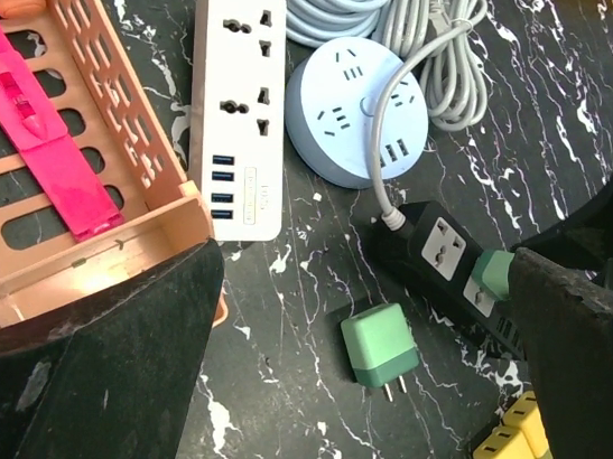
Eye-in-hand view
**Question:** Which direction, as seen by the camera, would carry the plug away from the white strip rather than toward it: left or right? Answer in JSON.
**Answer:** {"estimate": "right"}

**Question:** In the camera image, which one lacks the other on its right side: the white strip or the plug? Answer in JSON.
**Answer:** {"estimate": "the plug"}

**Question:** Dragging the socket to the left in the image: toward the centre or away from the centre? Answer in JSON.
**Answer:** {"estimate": "toward the centre"}

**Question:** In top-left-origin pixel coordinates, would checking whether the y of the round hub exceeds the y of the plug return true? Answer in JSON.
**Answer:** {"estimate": "no"}

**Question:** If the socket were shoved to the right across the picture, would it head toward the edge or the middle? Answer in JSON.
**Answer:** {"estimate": "the edge"}

